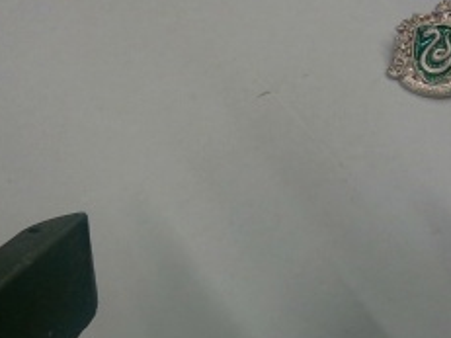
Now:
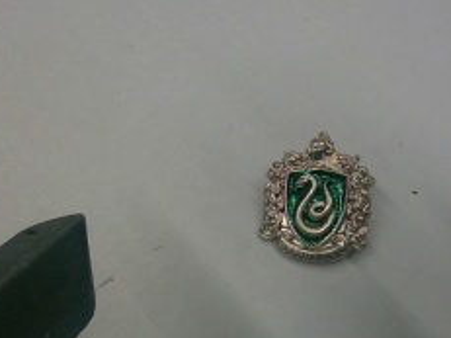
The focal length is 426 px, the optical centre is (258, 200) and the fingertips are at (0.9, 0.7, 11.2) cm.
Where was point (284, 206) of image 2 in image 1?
[410, 51]
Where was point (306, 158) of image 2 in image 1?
[432, 17]
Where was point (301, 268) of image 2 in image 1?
[419, 100]
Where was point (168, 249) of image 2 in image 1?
[314, 77]
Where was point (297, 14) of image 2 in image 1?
out of view
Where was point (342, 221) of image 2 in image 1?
out of view
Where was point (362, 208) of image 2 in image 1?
out of view
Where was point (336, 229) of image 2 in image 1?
out of view
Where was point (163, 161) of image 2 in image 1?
[307, 17]
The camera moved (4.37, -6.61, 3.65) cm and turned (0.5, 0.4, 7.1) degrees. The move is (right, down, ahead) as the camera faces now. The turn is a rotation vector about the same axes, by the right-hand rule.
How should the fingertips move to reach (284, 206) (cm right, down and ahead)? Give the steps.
Same point in image 1: (410, 51)
Lens distortion: small
Corrected for the turn = (410, 51) rotated by (-0.5, -0.4, -7.1) degrees = (387, 38)
Shift in y = 38 - 206 = -168 px
Pixels from centre = 38 - 200 = -162 px
Depth = (focal length × move down - pixels from centre × move ahead) / shift = (426 × (-6.61) - (-162) × 3.65) / (-168) = (-2815.86 - (-591.3)) / (-168) = -2224.56 / (-168) = 13.2 cm
Right of the camera = (x - centre x) × depth / focal length = (284 - 258) × 13.2 / 426 = 0.8 cm
Down from the camera = (y - centre y) × depth / focal length = (206 - 200) × 13.2 / 426 = 0.2 cm
From the fingertips = (right, down, depth) - fingertips = (0.8, 0.2, 13.2) - (0.9, 0.7, 11.2) = (-0.1, -0.5, 2.0) cm
Between the fingers? no
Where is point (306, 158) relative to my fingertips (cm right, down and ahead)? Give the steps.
Same point in image 1: (432, 17)
Lens distortion: small
Corrected for the turn = (432, 17) rotated by (-0.5, -0.4, -7.1) degrees = (404, 2)
Shift in y = 2 - 158 = -156 px
Pixels from centre = 2 - 200 = -198 px
Depth = (focal length × move down - pixels from centre × move ahead) / shift = (426 × (-6.61) - (-198) × 3.65) / (-156) = (-2815.86 - (-722.7)) / (-156) = -2093.16 / (-156) = 13.4 cm
Right of the camera = (x - centre x) × depth / focal length = (306 - 258) × 13.4 / 426 = 1.5 cm
Down from the camera = (y - centre y) × depth / focal length = (158 - 200) × 13.4 / 426 = -1.3 cm
From the fingertips = (right, down, depth) - fingertips = (1.5, -1.3, 13.4) - (0.9, 0.7, 11.2) = (0.6, -2.0, 2.2) cm
Between the fingers? no
